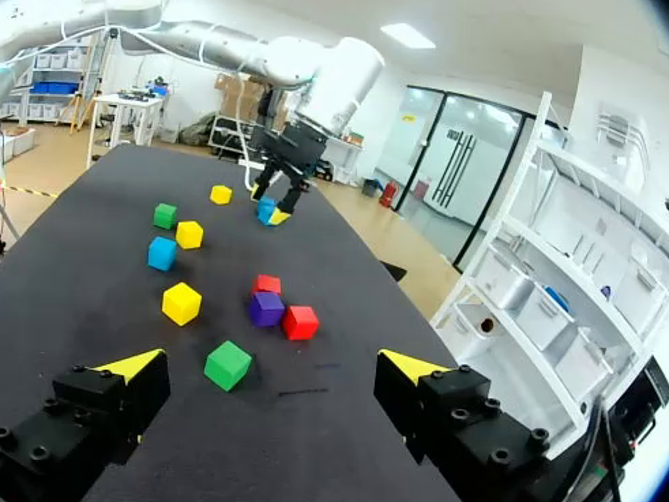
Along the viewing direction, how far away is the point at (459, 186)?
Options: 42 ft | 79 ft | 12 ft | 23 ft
12 ft
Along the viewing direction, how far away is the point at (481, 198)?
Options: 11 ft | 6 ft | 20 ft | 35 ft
11 ft
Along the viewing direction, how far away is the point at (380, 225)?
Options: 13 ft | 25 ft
13 ft
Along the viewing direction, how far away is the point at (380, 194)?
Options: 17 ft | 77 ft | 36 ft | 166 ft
17 ft
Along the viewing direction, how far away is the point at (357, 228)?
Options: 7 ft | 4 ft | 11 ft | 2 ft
11 ft
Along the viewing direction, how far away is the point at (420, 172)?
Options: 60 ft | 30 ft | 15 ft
15 ft
